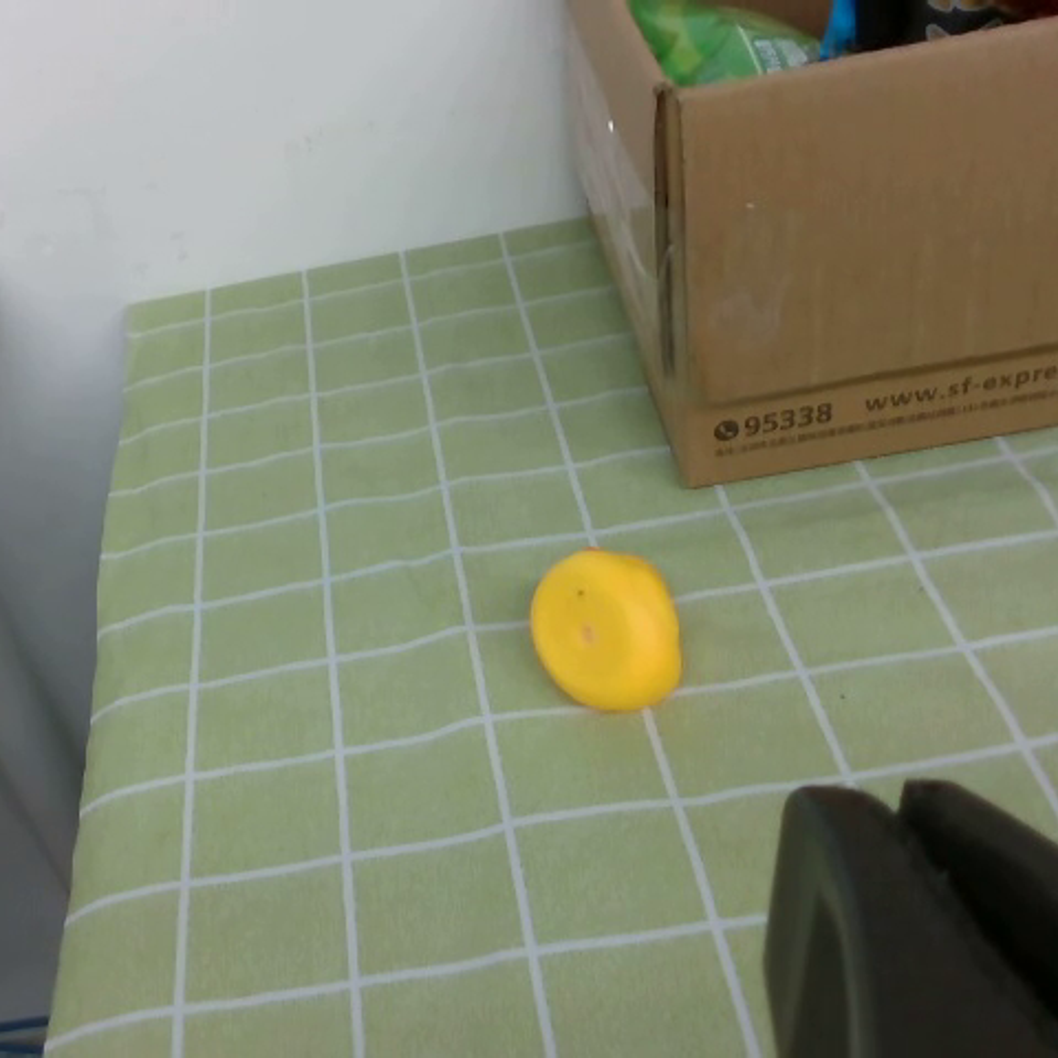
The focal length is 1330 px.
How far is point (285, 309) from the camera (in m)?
0.67
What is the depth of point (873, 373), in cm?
45.5
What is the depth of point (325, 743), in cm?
44.2
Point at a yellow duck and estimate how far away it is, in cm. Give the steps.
Position in the image: (607, 631)
Endpoints: (606, 552), (606, 710)
Span in pixels = 710 - 552 = 158 px
Real span ~ 5.0 cm
Depth = focal length * real span / span in pixels = 1330 * 5.0 / 158 = 42.1 cm
